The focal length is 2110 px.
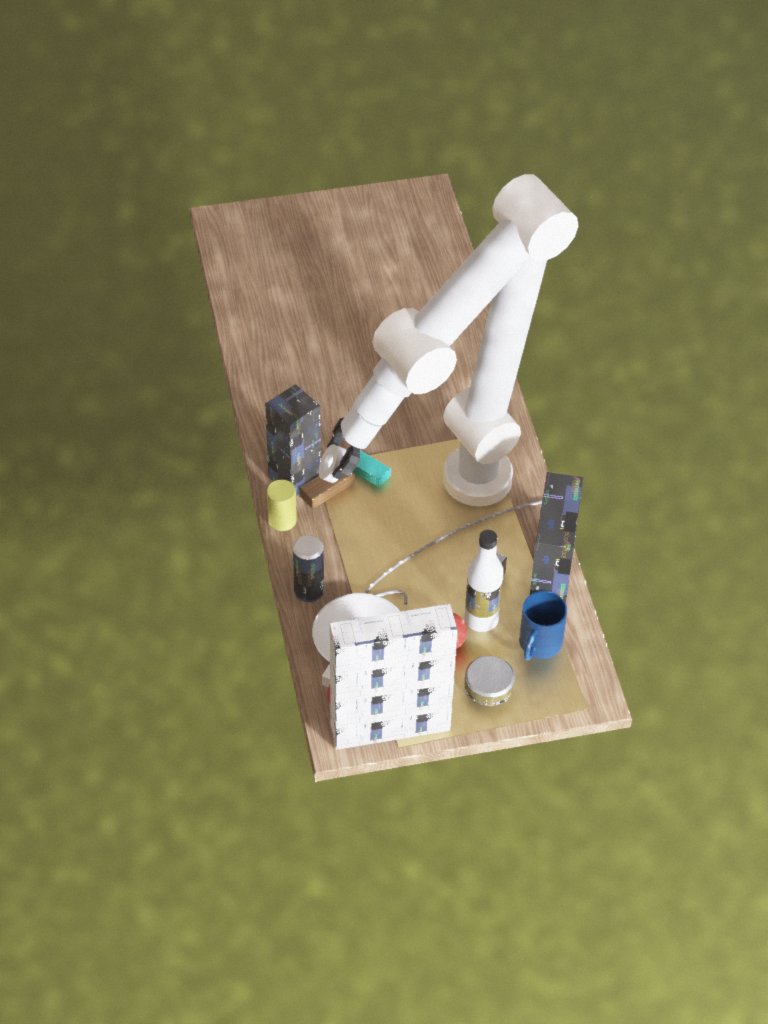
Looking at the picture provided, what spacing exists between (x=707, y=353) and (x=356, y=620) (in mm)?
2219

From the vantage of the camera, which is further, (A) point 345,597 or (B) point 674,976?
(B) point 674,976

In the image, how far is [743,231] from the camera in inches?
219.68

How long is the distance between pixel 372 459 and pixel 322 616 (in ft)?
1.209

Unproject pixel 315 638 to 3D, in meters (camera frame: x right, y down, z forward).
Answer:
(-0.118, 0.218, 3.641)

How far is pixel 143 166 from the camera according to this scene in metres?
5.706

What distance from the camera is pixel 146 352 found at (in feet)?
17.312

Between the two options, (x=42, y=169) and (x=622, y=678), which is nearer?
(x=622, y=678)

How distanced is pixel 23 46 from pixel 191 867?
2.714 metres

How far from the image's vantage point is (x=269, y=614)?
477.6 centimetres

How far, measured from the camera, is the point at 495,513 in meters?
3.843

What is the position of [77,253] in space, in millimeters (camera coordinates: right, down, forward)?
(-798, -673, 5493)

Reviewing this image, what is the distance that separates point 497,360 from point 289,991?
4.593ft

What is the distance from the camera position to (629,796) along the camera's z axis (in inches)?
176.77

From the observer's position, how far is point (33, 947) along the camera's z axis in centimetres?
425.0

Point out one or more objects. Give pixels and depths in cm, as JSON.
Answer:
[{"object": "block", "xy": [324, 489], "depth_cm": 384.4}, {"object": "box", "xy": [556, 534], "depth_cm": 354.5}]

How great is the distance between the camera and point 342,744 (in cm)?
352.0
